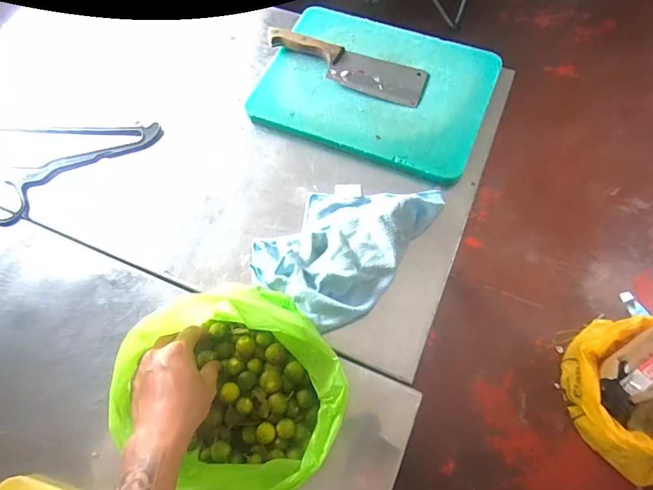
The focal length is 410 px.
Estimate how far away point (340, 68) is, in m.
0.710
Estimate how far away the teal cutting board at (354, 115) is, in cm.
72.3
